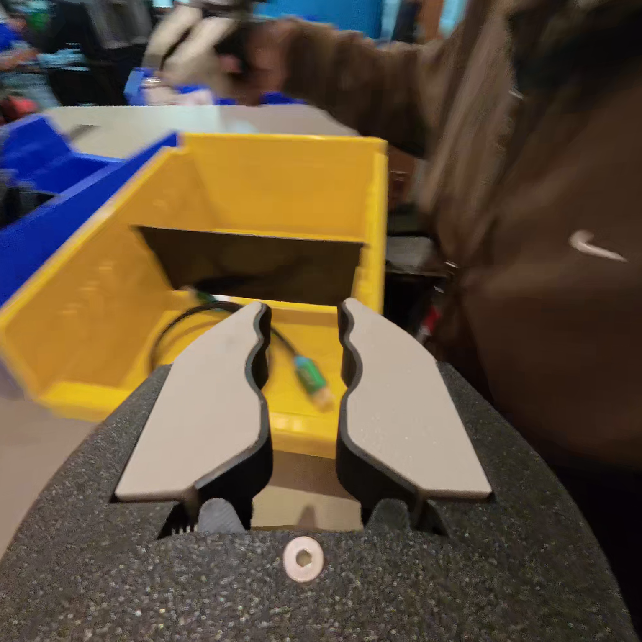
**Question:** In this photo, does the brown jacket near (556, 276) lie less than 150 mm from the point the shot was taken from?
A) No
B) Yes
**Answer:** A) No

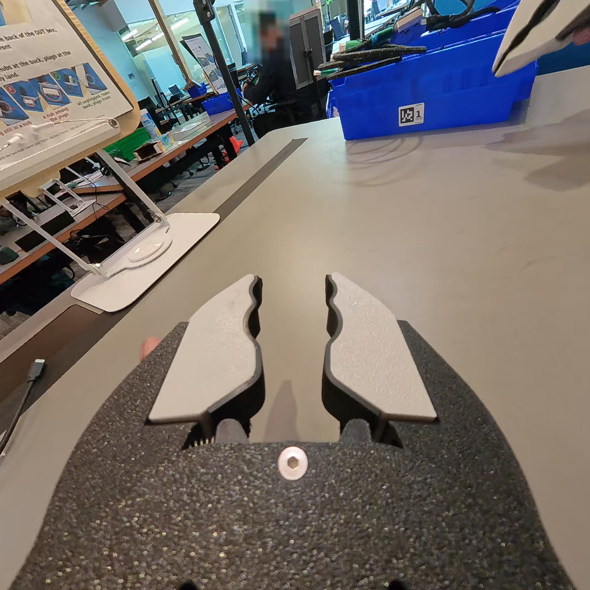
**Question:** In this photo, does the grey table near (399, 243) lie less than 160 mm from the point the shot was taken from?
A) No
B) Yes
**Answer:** A) No

